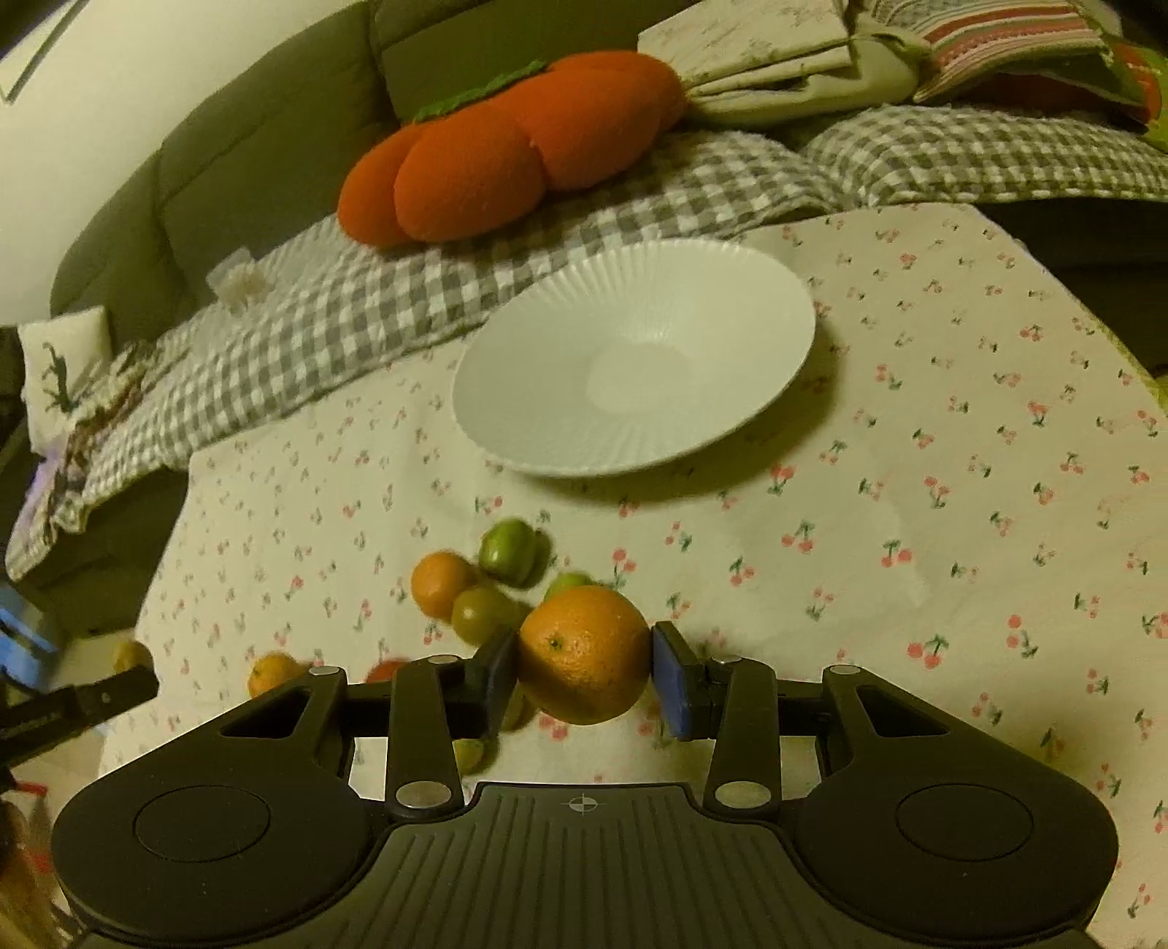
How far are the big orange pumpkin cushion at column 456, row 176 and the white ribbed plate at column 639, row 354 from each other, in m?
0.21 m
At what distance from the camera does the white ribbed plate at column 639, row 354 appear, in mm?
333 mm
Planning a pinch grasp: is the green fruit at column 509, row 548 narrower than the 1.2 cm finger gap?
no
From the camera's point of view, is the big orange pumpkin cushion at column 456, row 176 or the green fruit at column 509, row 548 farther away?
the big orange pumpkin cushion
